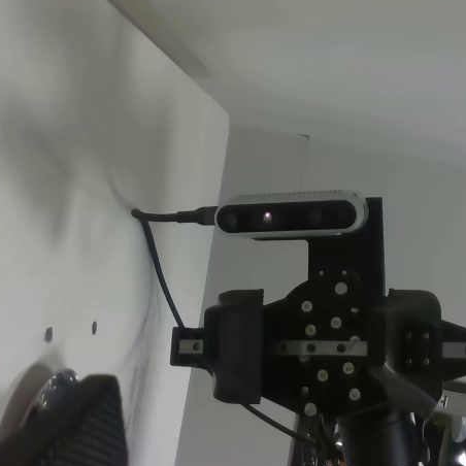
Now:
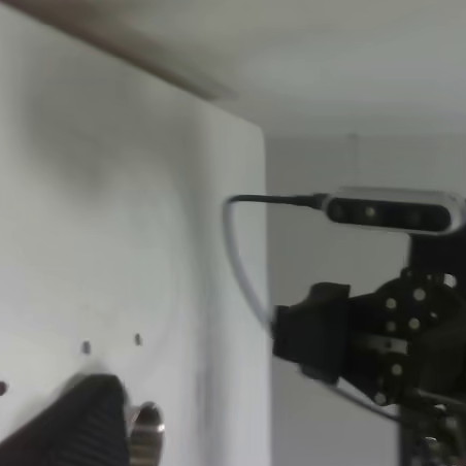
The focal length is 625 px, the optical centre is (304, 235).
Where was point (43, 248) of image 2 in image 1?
[30, 220]
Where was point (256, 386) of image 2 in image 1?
[179, 381]
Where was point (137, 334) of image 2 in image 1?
[94, 322]
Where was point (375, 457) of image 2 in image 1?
[272, 461]
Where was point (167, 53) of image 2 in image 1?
[159, 19]
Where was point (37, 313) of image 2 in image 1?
[12, 293]
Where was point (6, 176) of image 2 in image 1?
[10, 134]
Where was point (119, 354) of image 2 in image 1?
[75, 343]
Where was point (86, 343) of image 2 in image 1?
[48, 330]
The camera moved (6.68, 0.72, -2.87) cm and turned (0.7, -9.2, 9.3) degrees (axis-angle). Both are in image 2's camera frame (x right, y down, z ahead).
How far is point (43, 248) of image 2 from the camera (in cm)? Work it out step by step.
In image 1: (30, 220)
Lens distortion: small
Without the rotation = (30, 220) rotated by (-0.7, 9.2, -9.3) degrees = (144, 262)
Shift in x = 144 - 43 = 101 px
Pixels from centre = 144 - 304 = -160 px
Depth = (focal length * move right - pixels from centre * move ahead) / shift = (625 * 6.68 - (-160) * (-2.87)) / 101 = (4175 - 459.2) / 101 = 3715.8 / 101 = 36.8 cm
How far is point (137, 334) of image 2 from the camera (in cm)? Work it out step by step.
In image 1: (94, 322)
Lens distortion: small
Without the rotation = (94, 322) rotated by (-0.7, 9.2, -9.3) degrees = (217, 350)
Shift in x = 217 - 137 = 80 px
Pixels from centre = 217 - 304 = -87 px
Depth = (focal length * move right - pixels from centre * move ahead) / shift = (625 * 6.68 - (-87) * (-2.87)) / 80 = (4175 - 249.69) / 80 = 3925.31 / 80 = 49.1 cm
